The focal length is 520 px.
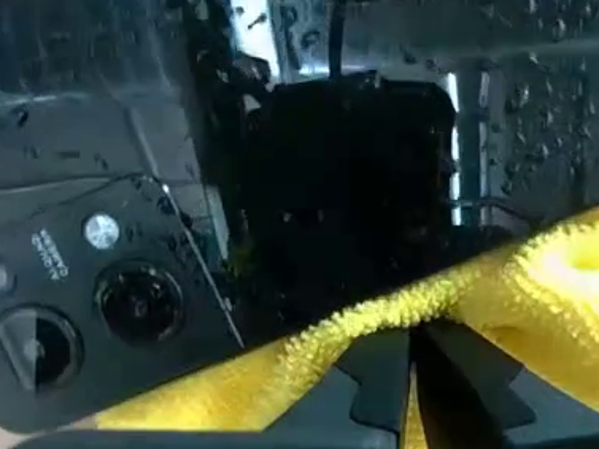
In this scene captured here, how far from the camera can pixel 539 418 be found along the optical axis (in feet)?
0.188

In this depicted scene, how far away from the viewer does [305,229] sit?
93 mm

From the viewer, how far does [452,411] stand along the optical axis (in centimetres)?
7.2

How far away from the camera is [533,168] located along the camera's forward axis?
3.49 inches

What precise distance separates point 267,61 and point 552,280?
0.208 ft

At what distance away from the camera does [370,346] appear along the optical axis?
8.1 centimetres

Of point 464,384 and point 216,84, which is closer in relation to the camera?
point 464,384

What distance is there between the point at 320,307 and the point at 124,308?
0.034 metres

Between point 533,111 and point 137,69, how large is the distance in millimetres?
68

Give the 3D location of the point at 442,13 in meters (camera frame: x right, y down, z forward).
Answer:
(0.024, -0.036, 0.086)

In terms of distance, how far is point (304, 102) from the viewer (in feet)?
0.296

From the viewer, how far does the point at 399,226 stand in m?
0.091

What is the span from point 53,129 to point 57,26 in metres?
0.017

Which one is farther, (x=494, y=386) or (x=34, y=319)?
(x=34, y=319)

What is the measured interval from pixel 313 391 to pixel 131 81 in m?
0.060

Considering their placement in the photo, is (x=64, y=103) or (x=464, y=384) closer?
(x=464, y=384)

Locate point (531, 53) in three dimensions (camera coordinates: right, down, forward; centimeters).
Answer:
(4.0, -3.0, 8.6)

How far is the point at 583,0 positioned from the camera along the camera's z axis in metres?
0.084

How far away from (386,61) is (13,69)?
0.205ft

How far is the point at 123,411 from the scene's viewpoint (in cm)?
10.2

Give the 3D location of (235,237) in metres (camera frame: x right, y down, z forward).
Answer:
(-0.011, 0.002, 0.094)
